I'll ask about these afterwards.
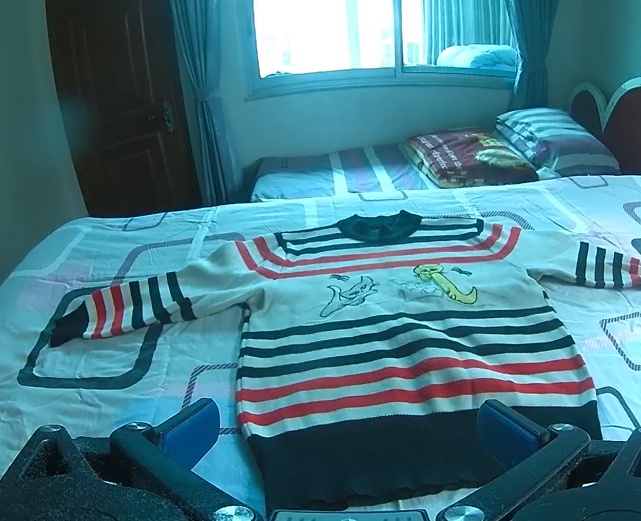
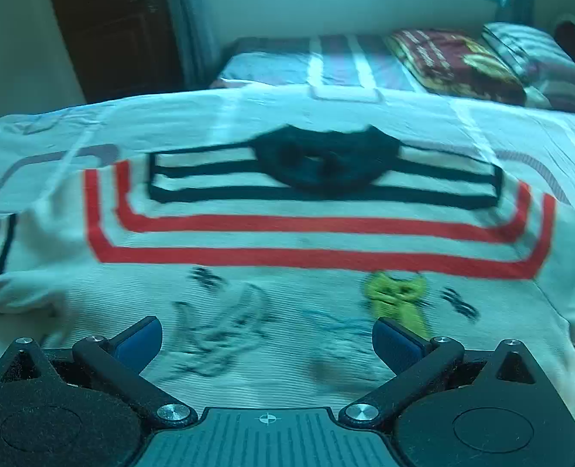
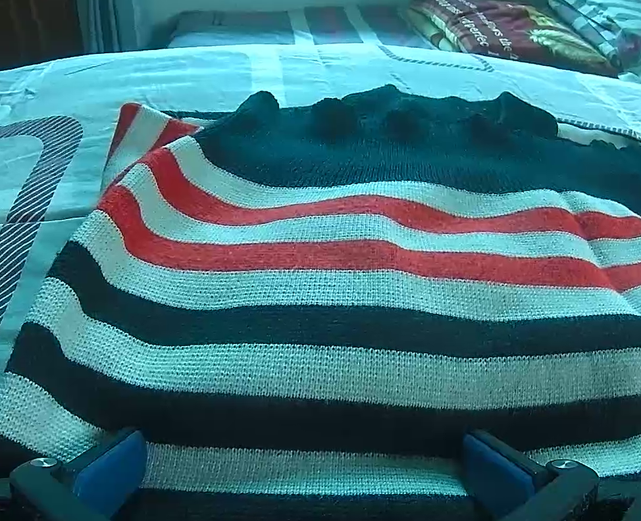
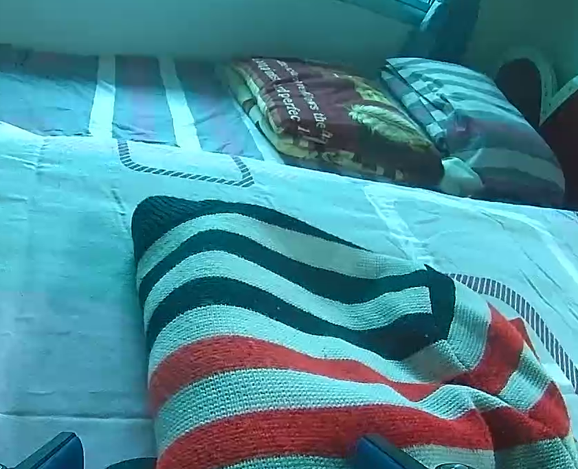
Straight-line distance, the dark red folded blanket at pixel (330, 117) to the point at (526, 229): 0.801m.
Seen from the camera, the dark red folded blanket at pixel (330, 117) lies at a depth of 1.262m.
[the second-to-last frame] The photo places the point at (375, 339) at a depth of 0.144m.
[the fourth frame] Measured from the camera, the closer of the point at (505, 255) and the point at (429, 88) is the point at (505, 255).
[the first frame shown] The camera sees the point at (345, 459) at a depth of 0.342m.
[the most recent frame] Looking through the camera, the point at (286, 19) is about 1.754m away.
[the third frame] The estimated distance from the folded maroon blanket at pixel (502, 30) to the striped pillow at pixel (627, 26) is 0.457m.
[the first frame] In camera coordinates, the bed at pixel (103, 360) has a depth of 0.490m.
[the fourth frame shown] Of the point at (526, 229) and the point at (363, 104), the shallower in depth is the point at (526, 229).
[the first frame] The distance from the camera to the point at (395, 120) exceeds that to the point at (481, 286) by 1.615m.
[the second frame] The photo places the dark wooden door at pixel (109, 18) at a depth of 1.432m.
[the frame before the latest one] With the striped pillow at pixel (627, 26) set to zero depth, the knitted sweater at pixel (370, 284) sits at -1.025m.
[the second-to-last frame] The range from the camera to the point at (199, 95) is 0.324m.
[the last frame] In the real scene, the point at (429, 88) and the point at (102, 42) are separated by 1.086m, point to point.
